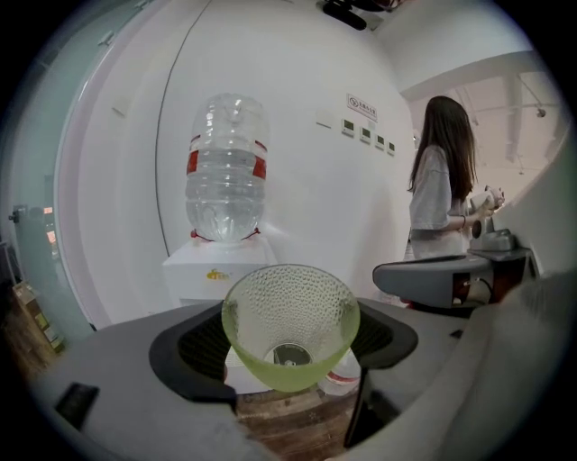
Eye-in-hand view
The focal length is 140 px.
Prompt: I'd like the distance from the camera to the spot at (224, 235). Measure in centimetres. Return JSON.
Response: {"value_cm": 36.8}

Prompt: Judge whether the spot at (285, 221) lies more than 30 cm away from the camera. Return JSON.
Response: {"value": true}

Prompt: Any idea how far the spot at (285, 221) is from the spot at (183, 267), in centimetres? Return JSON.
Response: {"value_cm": 46.0}

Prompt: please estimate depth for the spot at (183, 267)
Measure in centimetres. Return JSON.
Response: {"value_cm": 27.9}

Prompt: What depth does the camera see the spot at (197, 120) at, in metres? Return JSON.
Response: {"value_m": 0.281}

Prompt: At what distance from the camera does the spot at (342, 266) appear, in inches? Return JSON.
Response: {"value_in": 31.7}

